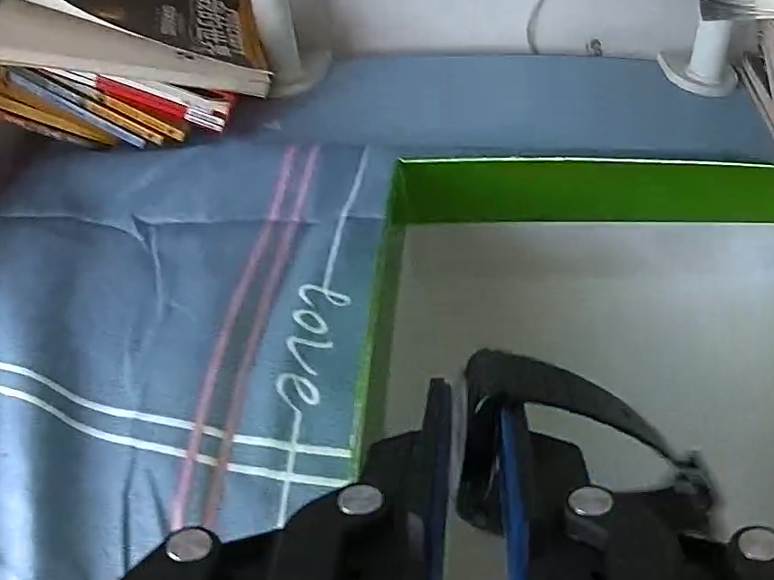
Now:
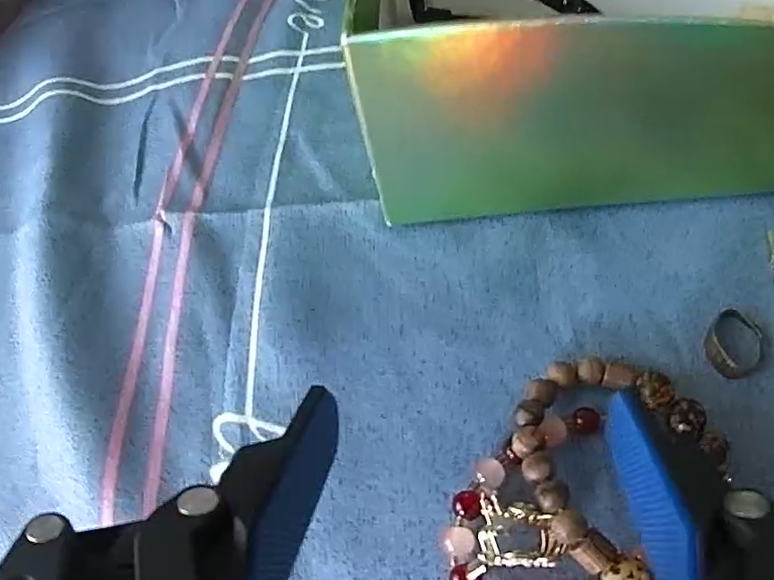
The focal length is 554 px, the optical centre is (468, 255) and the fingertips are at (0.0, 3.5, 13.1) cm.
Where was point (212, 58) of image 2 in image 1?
[192, 426]
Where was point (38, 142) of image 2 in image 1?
[15, 464]
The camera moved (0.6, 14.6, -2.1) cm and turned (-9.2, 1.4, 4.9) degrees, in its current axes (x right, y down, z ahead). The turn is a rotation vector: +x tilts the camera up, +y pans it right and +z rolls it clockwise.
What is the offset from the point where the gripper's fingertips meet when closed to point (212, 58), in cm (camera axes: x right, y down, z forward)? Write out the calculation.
In image 1: (192, 426)
Lens distortion: too large to triangulate
Depth ≈ 24.5 cm
Right of the camera ≈ -12.9 cm
Down from the camera ≈ -9.9 cm
From the fingertips = (right, down, depth) - fingertips = (-12.9, -9.9, 24.5) - (0.0, 3.5, 13.1) = (-12.9, -13.4, 11.4) cm
Is that point where the fingertips would close? no
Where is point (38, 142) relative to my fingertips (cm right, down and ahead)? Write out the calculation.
In image 1: (15, 464)
Lens distortion: too large to triangulate
Depth ≈ 21.9 cm
Right of the camera ≈ -22.4 cm
Down from the camera ≈ -5.8 cm
From the fingertips = (right, down, depth) - fingertips = (-22.4, -5.8, 21.9) - (0.0, 3.5, 13.1) = (-22.4, -9.3, 8.8) cm
Is that point where the fingertips would close? no
